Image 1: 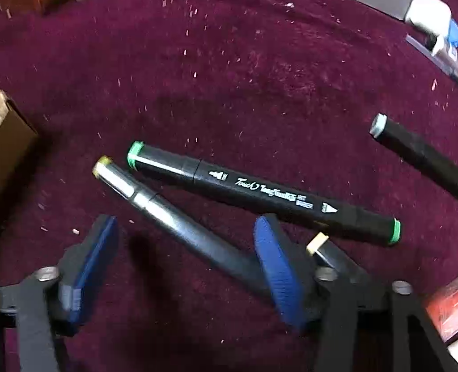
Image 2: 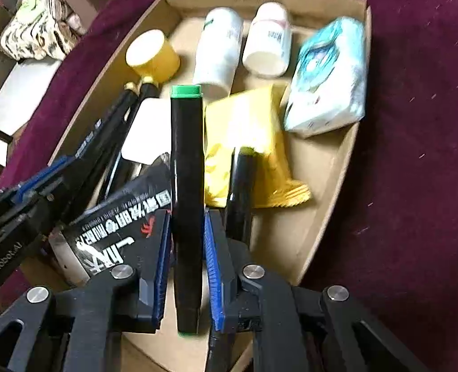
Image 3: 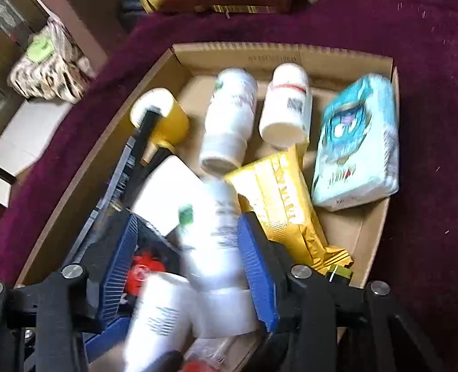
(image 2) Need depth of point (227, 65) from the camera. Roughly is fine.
Roughly 182 millimeters.
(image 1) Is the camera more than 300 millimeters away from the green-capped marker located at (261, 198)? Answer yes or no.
No.
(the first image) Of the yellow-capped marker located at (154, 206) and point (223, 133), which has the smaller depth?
The yellow-capped marker located at (154, 206).
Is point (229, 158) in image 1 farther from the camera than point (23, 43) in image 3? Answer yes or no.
No.
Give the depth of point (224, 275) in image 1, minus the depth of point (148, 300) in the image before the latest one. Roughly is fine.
52 millimeters.
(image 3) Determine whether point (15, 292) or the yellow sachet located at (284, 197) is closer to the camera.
Point (15, 292).
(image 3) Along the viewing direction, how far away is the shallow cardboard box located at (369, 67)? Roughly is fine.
Roughly 163 millimeters.
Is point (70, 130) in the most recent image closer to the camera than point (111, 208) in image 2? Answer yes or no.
No.
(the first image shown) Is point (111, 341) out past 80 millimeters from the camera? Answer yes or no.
Yes.
